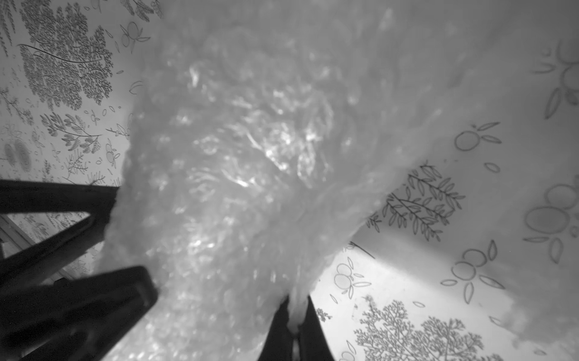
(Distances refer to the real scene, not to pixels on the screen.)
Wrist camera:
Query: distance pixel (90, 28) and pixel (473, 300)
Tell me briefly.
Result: Best guess: 317 mm.
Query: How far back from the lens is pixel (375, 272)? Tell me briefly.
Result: About 116 mm.
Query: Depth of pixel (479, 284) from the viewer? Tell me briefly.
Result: Roughly 97 mm from the viewpoint.
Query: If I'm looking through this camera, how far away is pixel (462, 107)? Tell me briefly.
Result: 88 mm from the camera.
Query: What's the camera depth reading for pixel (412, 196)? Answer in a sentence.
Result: I'd say 101 mm.
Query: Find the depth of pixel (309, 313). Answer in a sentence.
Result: The camera is 76 mm from pixel (309, 313).
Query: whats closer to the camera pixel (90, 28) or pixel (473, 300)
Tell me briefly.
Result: Pixel (473, 300), it seems.
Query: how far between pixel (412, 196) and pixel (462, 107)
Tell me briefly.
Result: 42 mm or so.
